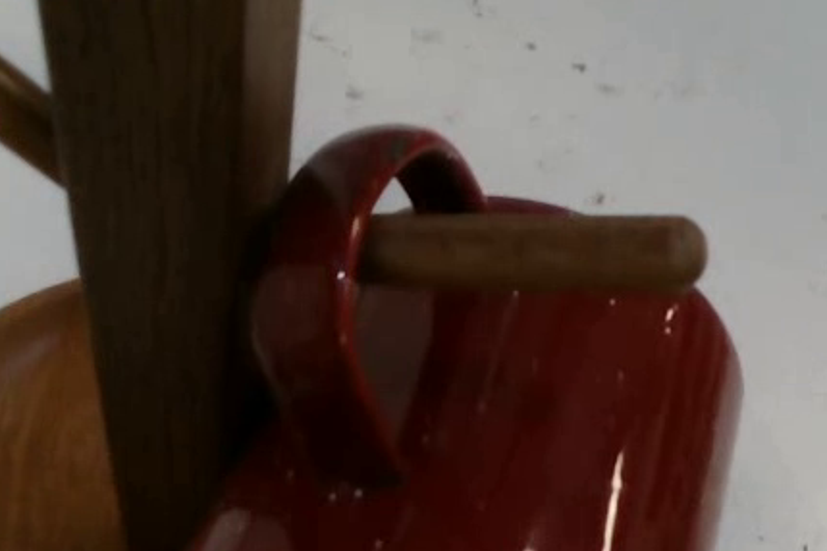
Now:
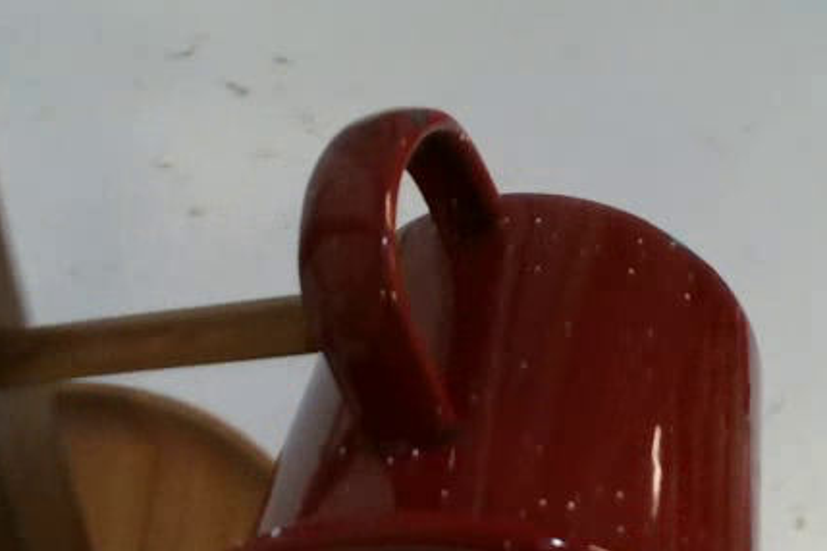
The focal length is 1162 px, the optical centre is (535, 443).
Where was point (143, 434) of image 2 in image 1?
hidden
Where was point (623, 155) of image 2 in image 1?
[819, 76]
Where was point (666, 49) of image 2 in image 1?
out of view
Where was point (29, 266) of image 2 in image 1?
hidden
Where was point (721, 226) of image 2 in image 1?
out of view
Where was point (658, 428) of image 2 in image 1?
moved
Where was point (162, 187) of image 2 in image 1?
[323, 56]
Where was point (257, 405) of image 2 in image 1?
hidden
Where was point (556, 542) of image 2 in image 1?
moved
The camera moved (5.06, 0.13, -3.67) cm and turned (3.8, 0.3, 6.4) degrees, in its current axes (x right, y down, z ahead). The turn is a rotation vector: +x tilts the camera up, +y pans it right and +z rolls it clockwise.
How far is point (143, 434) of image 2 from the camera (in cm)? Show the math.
In image 1: hidden, so can't triangulate
Estimated depth ≈ 34.7 cm
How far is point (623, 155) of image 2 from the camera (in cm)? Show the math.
In image 1: (819, 76)
Lens distortion: small
Corrected for the turn = (819, 76) rotated by (-3.8, -0.3, -6.4) degrees = (770, 131)
Disparity in x = 770 - 623 = 147 px
Pixels from centre = 770 - 535 = 235 px
Depth = (focal length × move right - pixels from centre × move ahead) / disparity = (1162 × 5.06 - 235 × (-3.67)) / 147 = (5879.72 - (-862.45)) / 147 = 6742.17 / 147 = 45.9 cm
